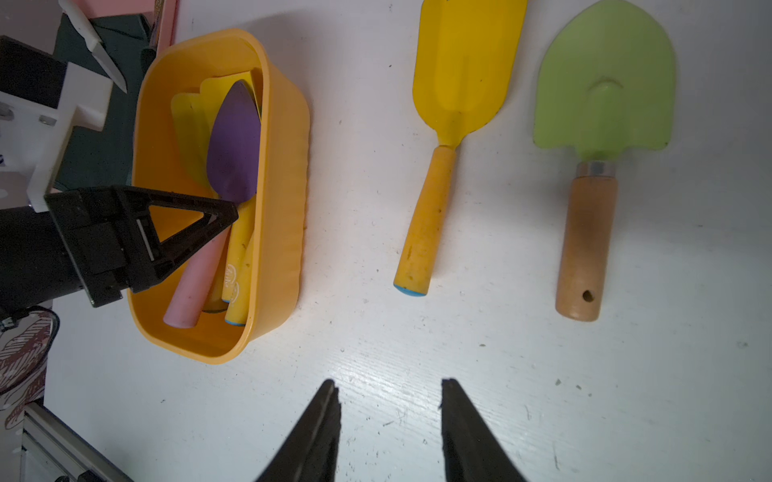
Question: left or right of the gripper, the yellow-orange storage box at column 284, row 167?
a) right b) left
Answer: b

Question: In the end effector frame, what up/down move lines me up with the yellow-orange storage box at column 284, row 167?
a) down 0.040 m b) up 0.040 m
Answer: b

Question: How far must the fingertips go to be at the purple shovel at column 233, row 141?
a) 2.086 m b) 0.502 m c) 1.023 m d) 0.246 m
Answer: d

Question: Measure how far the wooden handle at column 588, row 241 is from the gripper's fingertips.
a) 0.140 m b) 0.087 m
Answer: a

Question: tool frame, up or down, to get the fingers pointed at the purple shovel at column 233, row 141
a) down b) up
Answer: b

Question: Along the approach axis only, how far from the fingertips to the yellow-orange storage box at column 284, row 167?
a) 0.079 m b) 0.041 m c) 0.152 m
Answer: c

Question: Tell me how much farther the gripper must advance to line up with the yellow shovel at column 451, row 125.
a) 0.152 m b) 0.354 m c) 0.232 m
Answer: a

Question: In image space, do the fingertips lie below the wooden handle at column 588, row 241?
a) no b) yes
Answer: b

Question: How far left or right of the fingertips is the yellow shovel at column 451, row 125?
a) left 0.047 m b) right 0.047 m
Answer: b

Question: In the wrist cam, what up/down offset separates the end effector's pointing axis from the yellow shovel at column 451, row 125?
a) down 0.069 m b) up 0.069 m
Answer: b

